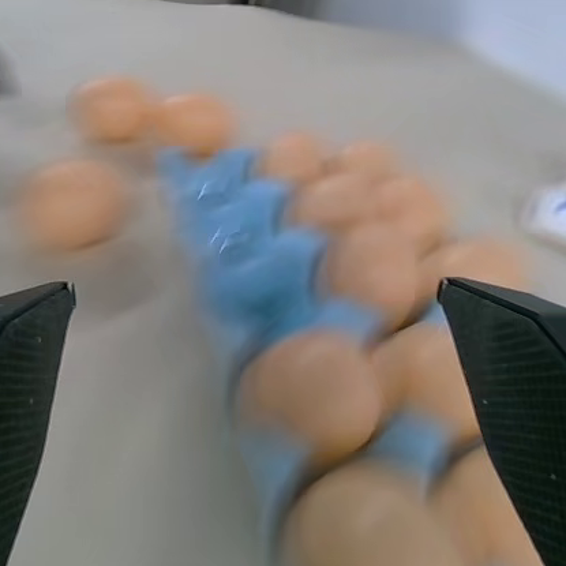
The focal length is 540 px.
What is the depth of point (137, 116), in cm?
34.0
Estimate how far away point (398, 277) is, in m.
0.220
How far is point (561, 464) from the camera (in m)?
0.069
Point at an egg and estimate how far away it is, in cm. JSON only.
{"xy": [308, 388], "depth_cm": 16.8}
